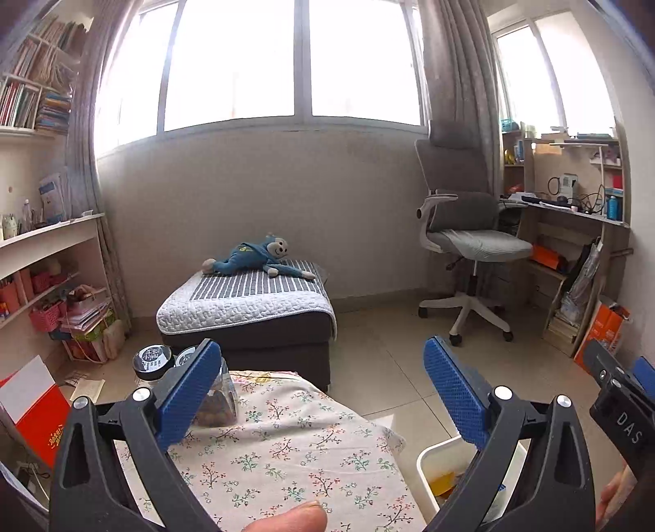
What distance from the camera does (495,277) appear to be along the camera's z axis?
1.33 m

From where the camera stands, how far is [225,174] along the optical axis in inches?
44.26

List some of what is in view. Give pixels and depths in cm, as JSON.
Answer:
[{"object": "footstool", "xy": [245, 302], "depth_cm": 72.3}]

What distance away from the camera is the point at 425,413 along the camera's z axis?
707 mm

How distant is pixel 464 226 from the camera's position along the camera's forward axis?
1.19 m

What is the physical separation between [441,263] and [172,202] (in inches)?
61.11

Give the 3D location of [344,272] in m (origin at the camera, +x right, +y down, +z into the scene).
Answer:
(0.122, 0.007, 1.401)

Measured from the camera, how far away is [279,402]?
1.626 ft

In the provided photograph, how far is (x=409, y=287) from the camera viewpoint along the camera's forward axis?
1.51m

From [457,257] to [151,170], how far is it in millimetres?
1670

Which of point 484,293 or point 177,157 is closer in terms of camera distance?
point 177,157

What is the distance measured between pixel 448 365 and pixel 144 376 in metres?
0.48

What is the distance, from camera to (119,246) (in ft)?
3.54

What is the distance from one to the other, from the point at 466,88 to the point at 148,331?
95.18 inches

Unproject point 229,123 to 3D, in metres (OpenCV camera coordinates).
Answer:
(-0.467, -0.742, 1.051)

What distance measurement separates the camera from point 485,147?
1.16 metres

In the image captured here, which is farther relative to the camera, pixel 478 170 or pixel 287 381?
pixel 478 170

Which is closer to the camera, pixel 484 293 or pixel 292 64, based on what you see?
pixel 292 64
